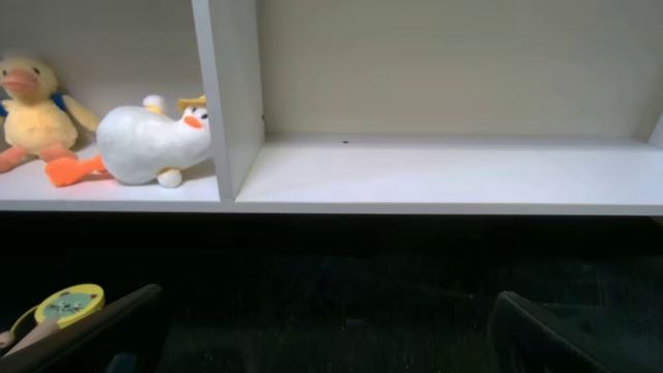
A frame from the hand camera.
Seen from the camera, the white shelf at (414,171) lies at a depth of 382 millimeters.
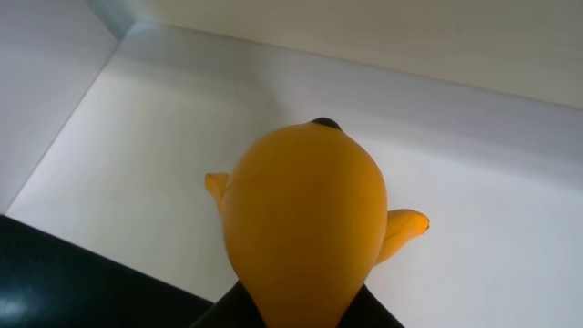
Seen from the camera, the spot at pixel (434,170) lies at a depth of 192 millimeters.
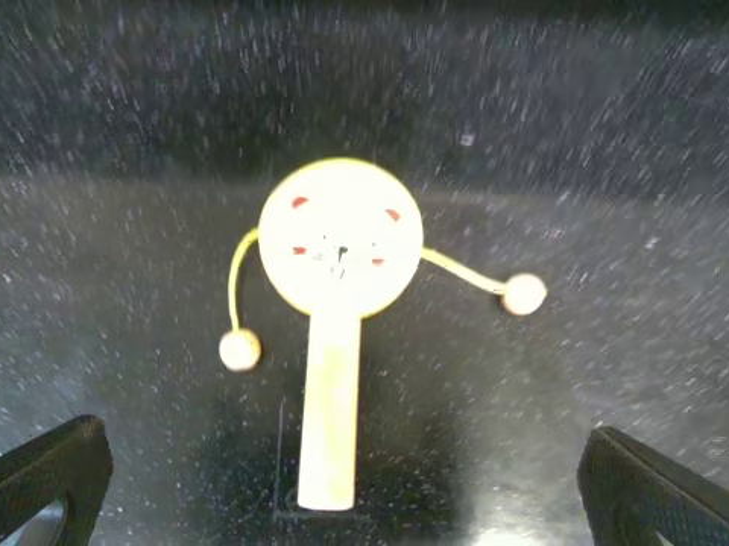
Seen from the camera, the spot at pixel (243,72) lies at a depth of 177 millimeters.
